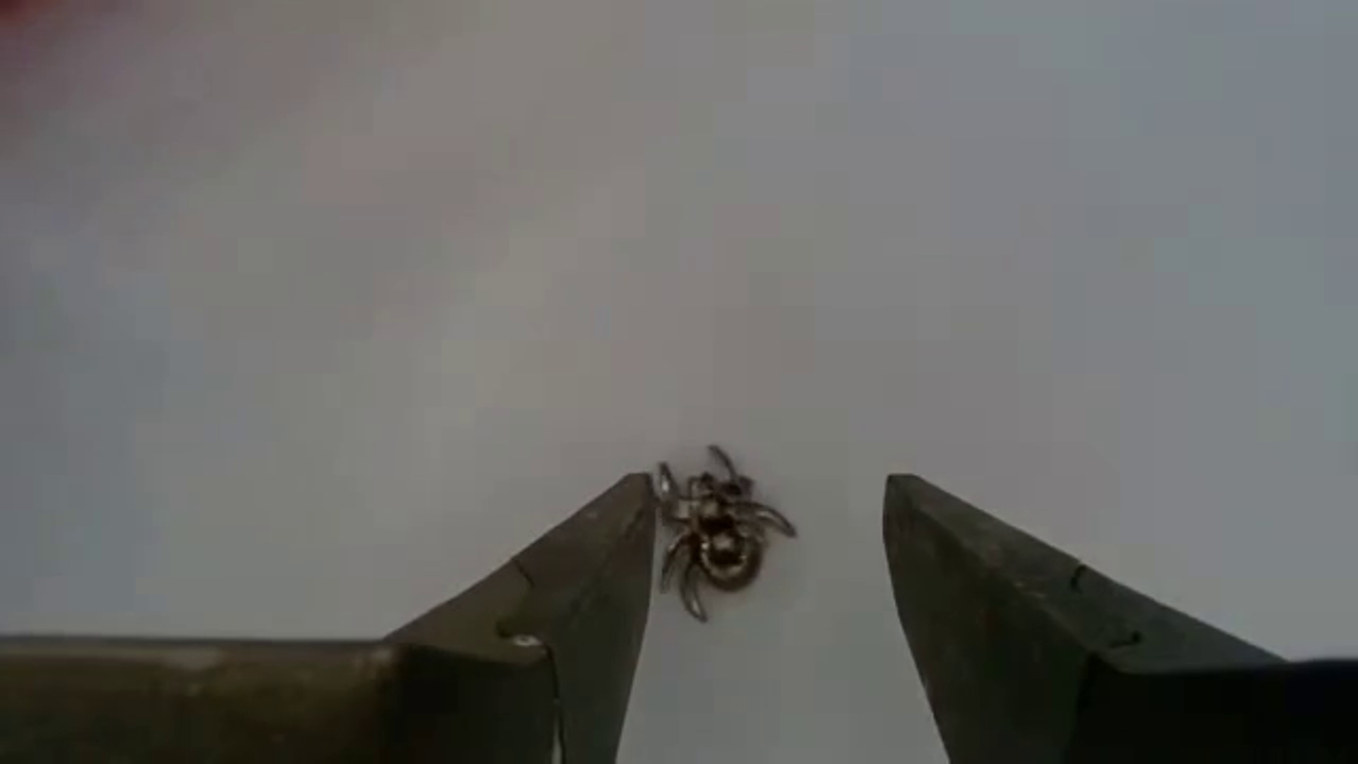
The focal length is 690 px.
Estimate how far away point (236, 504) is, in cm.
13.2
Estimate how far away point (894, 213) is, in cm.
15.5
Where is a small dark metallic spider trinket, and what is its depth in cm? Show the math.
Location: (714, 512)
Endpoints: (662, 566), (750, 477)
Span in the image = √((750 − 662)² + (566 − 477)²) = 125 px
Actual span ≈ 2.5 cm
Depth = focal length × actual span / span in the image = 690 × 2.5 / 125 = 13.8 cm
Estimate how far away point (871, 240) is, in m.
0.153
